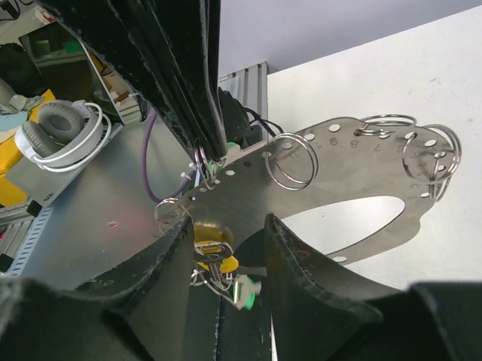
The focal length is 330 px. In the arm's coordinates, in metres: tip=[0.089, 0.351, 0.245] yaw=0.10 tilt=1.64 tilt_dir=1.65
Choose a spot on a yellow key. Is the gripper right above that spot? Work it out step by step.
Yellow key: pixel (213, 252)
Spot straight below the gripper: (229, 222)
Offset right in the picture ≈ -0.022 m
Offset up in the picture ≈ 0.006 m (measured parallel to the ground, though from here the point appears below the landing spot)
Picture right, in the arm's axes = (cos(yaw), sin(yaw)) = (cos(0.10), sin(0.10)) = (0.995, 0.100)
Picture up, in the arm's axes = (-sin(yaw), cos(yaw)) = (-0.100, 0.995)
Move = offset right * picture right + offset up * picture up = -0.022 * (0.995, 0.100) + 0.006 * (-0.100, 0.995) = (-0.022, 0.004) m
Target = tip + move = (0.089, 0.351) + (-0.022, 0.004) = (0.067, 0.355) m
Length of the move = sqrt((-0.022)^2 + 0.004^2) = 0.022 m
Lined up (within 0.02 m)? 0.022 >= 0.02, so no
